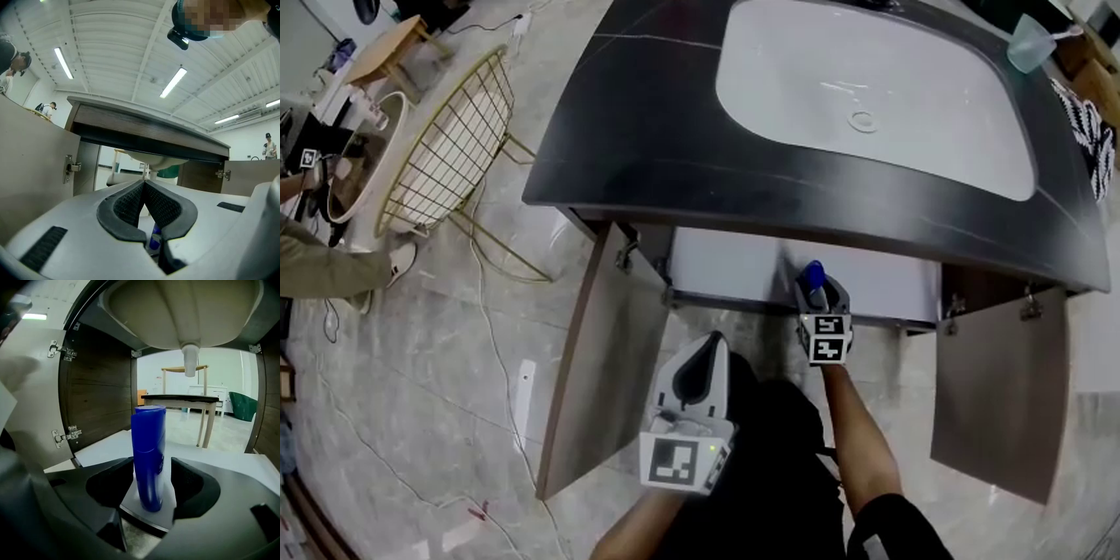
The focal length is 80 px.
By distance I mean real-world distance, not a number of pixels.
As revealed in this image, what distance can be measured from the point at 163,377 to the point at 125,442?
0.59m

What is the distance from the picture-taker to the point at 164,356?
2340mm

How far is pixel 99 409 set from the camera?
35.4cm

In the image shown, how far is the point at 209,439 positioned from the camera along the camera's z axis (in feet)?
1.01

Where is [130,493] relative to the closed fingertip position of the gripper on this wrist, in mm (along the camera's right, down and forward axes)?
(-37, 111, 44)

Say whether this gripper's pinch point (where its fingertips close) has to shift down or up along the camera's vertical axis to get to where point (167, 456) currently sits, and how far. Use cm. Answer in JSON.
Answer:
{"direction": "down", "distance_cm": 7.0}

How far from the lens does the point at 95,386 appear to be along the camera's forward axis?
1.050ft

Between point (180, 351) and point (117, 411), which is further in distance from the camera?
point (180, 351)

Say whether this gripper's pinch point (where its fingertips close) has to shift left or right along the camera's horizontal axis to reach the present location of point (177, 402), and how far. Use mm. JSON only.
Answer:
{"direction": "right", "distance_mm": 153}

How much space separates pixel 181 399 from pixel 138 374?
10.932 ft

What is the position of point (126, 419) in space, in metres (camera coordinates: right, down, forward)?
(-0.082, -0.002, 0.509)

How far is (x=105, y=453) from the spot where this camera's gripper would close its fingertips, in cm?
23.6

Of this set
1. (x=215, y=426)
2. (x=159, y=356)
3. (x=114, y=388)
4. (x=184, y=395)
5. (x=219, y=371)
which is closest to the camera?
(x=184, y=395)

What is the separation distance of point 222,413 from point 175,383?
1.66 metres

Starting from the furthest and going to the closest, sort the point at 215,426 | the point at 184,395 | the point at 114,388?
the point at 215,426
the point at 114,388
the point at 184,395

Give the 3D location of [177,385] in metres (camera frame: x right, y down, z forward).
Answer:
(1.187, -1.102, 2.329)

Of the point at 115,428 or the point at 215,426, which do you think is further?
the point at 215,426

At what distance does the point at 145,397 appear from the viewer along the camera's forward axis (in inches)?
16.44

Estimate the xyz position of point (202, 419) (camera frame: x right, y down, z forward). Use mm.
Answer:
(468, -1, 514)

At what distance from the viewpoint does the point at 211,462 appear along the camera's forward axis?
0.18m

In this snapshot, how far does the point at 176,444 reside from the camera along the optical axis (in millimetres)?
306

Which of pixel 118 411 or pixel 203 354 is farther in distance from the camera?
pixel 203 354

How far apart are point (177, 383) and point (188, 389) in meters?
0.39

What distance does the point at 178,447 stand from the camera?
11.21 inches

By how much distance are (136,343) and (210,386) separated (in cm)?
202.6

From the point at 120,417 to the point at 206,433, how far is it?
452mm

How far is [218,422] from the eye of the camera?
1087 mm
